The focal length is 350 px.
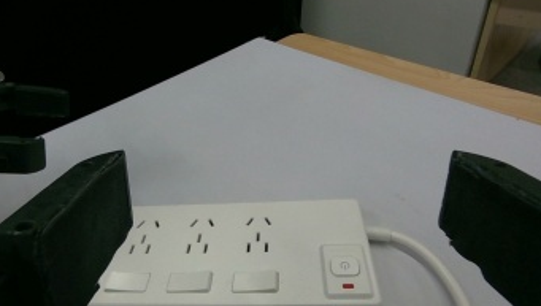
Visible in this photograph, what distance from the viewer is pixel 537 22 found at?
1.162 m

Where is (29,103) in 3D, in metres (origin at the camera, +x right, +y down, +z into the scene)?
(-0.204, -0.042, 0.278)

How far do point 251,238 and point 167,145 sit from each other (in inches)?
7.26

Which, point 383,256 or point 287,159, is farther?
point 287,159

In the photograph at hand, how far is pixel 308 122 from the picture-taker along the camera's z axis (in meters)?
0.393

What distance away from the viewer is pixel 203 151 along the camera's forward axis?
37.1cm

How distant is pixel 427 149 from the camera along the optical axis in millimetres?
341

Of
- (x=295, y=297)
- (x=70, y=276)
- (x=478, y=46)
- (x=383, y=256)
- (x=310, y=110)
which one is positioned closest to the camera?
(x=70, y=276)

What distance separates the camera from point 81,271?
2.73 inches

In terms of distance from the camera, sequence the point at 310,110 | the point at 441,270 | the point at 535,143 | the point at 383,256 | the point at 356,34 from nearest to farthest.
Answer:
the point at 441,270
the point at 383,256
the point at 535,143
the point at 310,110
the point at 356,34

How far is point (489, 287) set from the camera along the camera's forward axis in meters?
0.234

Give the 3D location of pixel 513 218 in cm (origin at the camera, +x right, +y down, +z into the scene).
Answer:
(5.1, 1.4, 7.6)

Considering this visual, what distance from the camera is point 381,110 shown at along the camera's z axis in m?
0.400

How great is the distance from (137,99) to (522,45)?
1.865 metres

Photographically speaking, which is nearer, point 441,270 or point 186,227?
point 441,270

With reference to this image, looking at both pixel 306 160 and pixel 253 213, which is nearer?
pixel 253 213

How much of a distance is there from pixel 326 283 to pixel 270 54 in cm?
40.5

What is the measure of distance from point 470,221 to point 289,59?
18.34 inches

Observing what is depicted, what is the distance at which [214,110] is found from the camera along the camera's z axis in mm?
433

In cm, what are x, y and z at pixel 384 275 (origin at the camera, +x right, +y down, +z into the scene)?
(7.9, 8.5, 24.6)

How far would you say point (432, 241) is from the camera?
26.4 centimetres

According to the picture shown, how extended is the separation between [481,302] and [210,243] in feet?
0.595

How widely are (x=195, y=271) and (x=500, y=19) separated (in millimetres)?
1415
